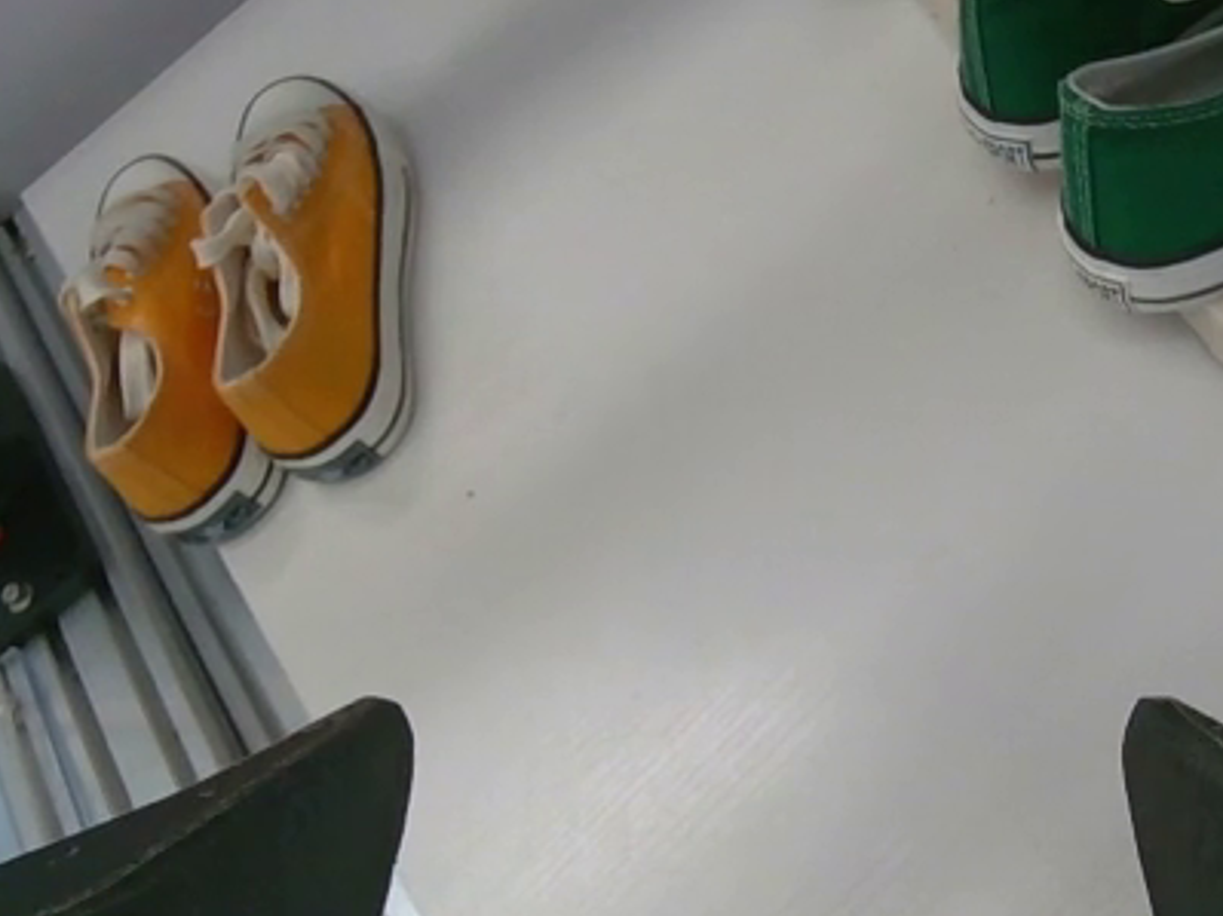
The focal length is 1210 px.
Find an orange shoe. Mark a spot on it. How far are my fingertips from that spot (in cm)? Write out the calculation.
Where the fingertips would meet: pixel (763, 730), depth ≈ 14.9 cm
Orange shoe: pixel (308, 243), depth ≈ 52.2 cm
Forward = object depth - fingertip depth = 52.2 - 14.9 = 37.3 cm
Right of the fingertips ≈ -20.8 cm
Down from the fingertips ≈ -16.2 cm
Distance = √(forward² + right² + down²) = √(37.3² + (-20.8)² + (-16.2)²) = 45.7 cm
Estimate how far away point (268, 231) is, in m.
0.509
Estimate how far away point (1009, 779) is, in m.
0.368
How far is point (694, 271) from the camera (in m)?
0.510
